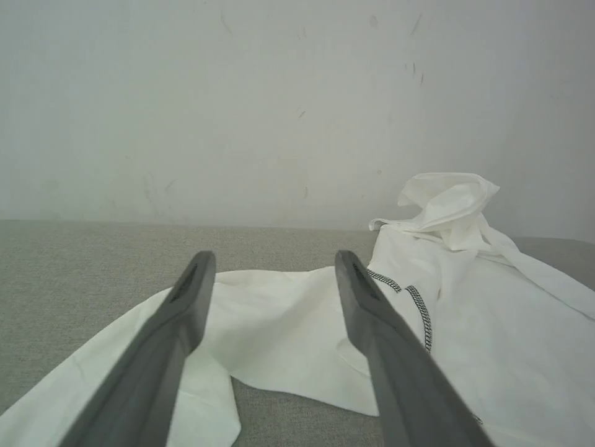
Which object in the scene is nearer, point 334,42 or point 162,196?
point 334,42

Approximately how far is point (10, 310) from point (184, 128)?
0.312 metres

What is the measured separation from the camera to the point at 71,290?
242 mm

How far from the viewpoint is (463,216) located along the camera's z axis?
36.7cm

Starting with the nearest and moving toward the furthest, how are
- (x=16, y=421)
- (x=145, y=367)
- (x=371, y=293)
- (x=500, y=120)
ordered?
(x=145, y=367), (x=371, y=293), (x=16, y=421), (x=500, y=120)

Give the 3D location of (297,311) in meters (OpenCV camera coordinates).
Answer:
(0.000, 0.070, 0.246)

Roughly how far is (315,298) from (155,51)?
0.374m

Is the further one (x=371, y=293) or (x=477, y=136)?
(x=477, y=136)

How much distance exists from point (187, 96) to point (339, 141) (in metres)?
0.242

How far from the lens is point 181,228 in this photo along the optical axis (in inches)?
14.40

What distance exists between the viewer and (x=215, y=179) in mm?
497

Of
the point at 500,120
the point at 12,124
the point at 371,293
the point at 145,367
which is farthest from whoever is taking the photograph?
the point at 500,120

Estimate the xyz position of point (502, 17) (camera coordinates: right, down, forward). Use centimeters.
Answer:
(30.1, -30.2, 44.1)

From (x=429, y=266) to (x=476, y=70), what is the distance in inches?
13.92

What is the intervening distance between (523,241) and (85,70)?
2.198 feet

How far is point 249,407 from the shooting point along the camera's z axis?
0.180 metres

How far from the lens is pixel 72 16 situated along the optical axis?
0.350m

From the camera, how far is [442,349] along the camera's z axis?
0.789 feet

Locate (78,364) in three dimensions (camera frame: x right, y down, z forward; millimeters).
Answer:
(-135, 87, 183)

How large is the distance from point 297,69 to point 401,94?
17.0 cm

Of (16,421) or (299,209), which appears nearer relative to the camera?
(16,421)

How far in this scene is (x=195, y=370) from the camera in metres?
0.193

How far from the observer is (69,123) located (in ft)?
1.353
